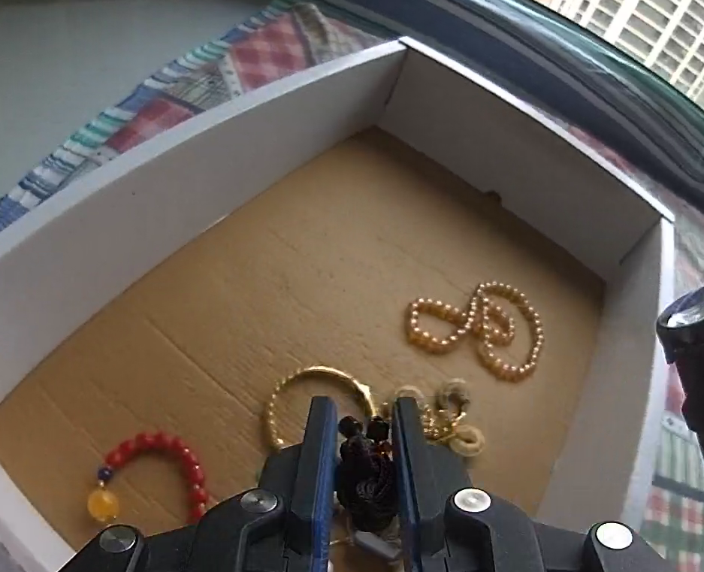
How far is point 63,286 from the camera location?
0.213 metres

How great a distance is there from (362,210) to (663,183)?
529 millimetres

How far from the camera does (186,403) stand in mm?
241

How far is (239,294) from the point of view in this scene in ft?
0.964

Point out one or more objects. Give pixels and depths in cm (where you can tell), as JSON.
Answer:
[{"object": "red bead bracelet", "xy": [154, 469]}, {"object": "white box", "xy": [184, 149], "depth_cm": 23.9}, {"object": "gold bead necklace", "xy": [477, 330]}, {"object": "dark knotted cord bracelet", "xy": [364, 476]}, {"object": "gold bangle", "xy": [315, 397]}]

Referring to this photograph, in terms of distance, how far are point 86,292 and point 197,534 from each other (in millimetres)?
211

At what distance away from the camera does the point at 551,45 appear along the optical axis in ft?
1.821

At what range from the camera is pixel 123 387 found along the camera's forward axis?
23.5cm

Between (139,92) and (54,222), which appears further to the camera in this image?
(139,92)

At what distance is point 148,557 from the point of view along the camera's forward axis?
0.069 meters

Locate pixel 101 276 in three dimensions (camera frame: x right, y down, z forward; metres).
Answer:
(-0.144, -0.006, 0.240)

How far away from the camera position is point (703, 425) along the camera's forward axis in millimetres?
118

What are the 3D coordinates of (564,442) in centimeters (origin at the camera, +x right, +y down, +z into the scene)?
(15.0, 11.0, 29.0)

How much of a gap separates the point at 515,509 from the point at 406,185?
1.177 feet

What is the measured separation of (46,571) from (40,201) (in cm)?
28.2

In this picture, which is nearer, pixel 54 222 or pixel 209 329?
pixel 54 222

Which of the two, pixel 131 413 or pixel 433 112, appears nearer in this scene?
pixel 131 413

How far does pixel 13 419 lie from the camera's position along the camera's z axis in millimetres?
202
